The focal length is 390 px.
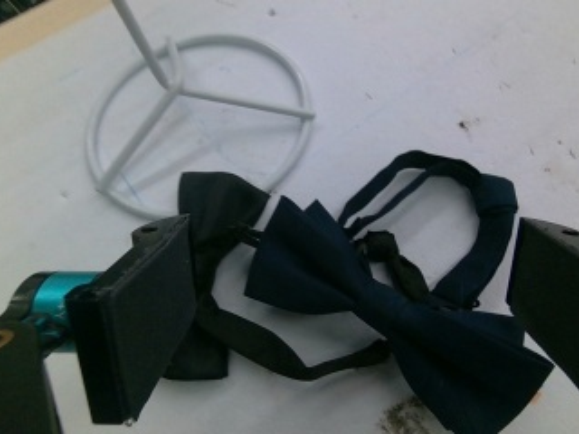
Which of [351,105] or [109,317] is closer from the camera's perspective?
[109,317]

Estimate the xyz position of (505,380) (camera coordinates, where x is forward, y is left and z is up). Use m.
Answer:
(0.132, -0.075, -0.057)

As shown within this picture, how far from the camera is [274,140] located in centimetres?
22.9

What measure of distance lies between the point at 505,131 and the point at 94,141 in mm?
241

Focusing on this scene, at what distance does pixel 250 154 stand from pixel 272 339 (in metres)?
0.107

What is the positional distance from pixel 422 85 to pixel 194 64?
14.8cm

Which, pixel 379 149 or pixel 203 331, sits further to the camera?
pixel 379 149

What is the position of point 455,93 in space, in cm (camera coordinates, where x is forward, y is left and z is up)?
(22.8, -9.9, 7.4)

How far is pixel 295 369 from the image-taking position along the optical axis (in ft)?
0.539

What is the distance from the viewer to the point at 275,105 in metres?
0.227

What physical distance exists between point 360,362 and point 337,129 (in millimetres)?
129

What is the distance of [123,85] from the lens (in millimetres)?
262

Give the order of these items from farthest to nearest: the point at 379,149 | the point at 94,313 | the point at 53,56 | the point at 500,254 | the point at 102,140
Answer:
1. the point at 53,56
2. the point at 102,140
3. the point at 379,149
4. the point at 500,254
5. the point at 94,313

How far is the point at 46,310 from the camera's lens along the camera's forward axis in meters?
0.074

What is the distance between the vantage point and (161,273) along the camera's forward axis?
82mm

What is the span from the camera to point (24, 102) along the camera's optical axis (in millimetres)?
268

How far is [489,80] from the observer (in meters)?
0.229

